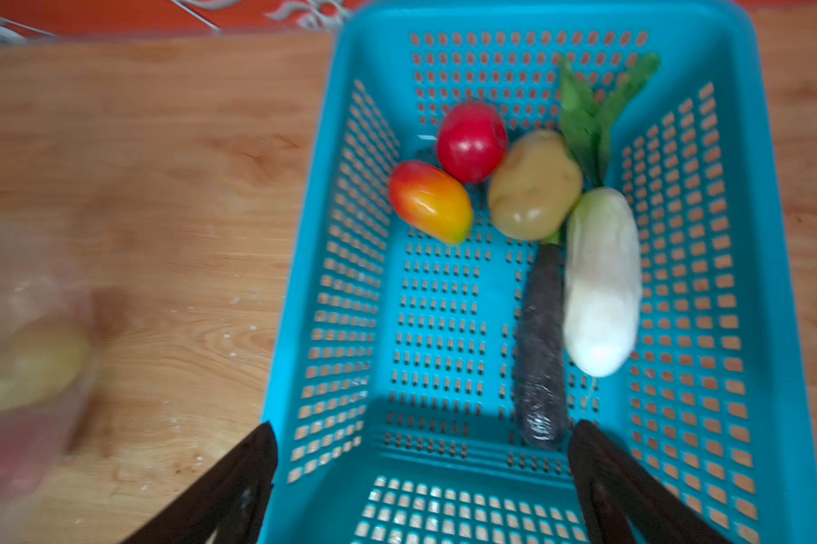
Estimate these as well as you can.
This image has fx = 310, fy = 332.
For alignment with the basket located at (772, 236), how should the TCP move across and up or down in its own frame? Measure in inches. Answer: It's 7.1 in right and 1.1 in up.
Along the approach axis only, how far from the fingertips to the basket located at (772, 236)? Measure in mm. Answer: Roughly 82 mm ahead of the tips.
